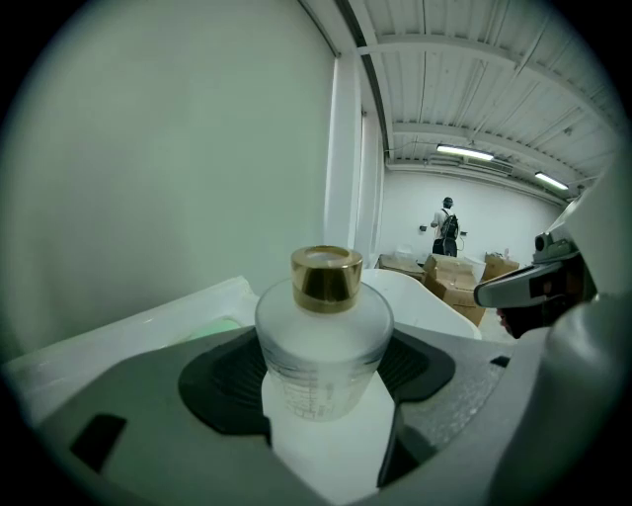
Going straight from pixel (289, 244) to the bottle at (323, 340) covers 70.9 cm.
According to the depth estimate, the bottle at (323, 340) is 6.3 cm from the camera.
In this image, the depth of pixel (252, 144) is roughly 43.8 cm.
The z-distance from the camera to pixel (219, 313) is 24.3 cm.
